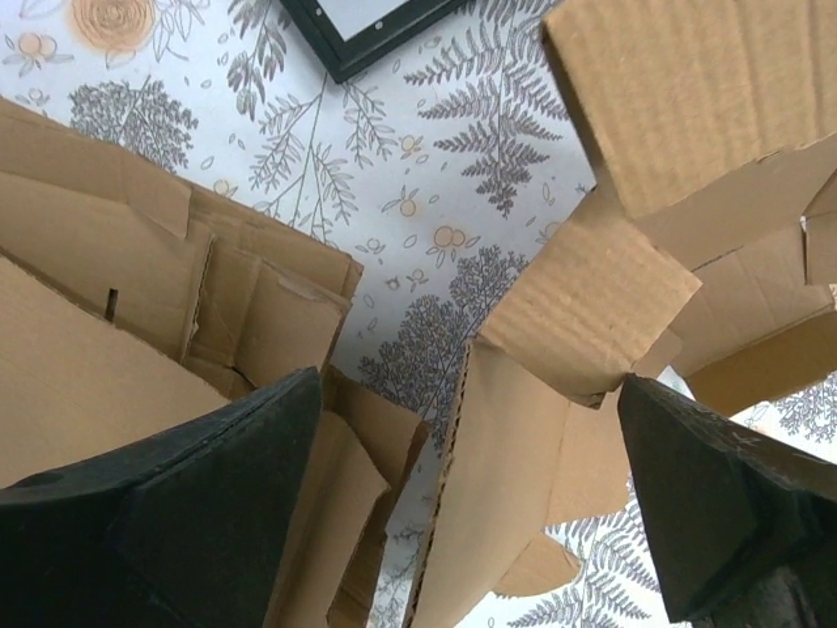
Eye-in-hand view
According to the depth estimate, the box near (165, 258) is 25 centimetres from the camera.
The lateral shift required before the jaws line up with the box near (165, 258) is 14 centimetres to the left.
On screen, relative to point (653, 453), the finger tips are higher.
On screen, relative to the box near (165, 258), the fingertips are lower.
